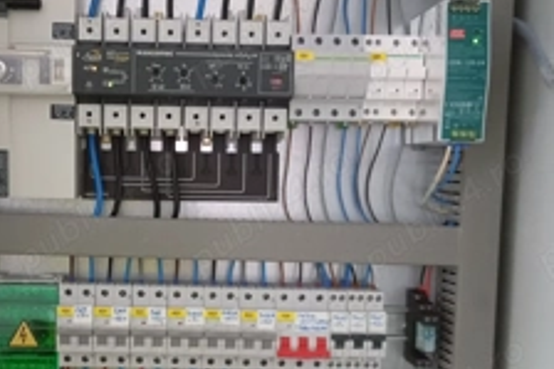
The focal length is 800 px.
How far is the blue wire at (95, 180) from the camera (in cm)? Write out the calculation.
Edge pixels: (92, 132), (100, 216)
Actual span ≈ 8.6 cm
Apparent span = sqrt((100 - 92)^2 + (216 - 132)^2) = 84 px
Depth = focal length * actual span / apparent span = 800 * 8.6 / 84 = 81.9 cm
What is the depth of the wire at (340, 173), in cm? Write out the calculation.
Edge pixels: (342, 126), (344, 220)
Actual span ≈ 9.4 cm
Apparent span = sqrt((344 - 342)^2 + (220 - 126)^2) = 94 px
Depth = focal length * actual span / apparent span = 800 * 9.4 / 94 = 80.0 cm
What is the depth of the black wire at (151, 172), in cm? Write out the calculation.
Edge pixels: (144, 134), (159, 217)
Actual span ≈ 8.3 cm
Apparent span = sqrt((159 - 144)^2 + (217 - 134)^2) = 84 px
Depth = focal length * actual span / apparent span = 800 * 8.3 / 84 = 79.0 cm
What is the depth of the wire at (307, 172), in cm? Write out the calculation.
Edge pixels: (308, 125), (307, 221)
Actual span ≈ 9.8 cm
Apparent span = sqrt((308 - 307)^2 + (221 - 125)^2) = 96 px
Depth = focal length * actual span / apparent span = 800 * 9.8 / 96 = 81.7 cm
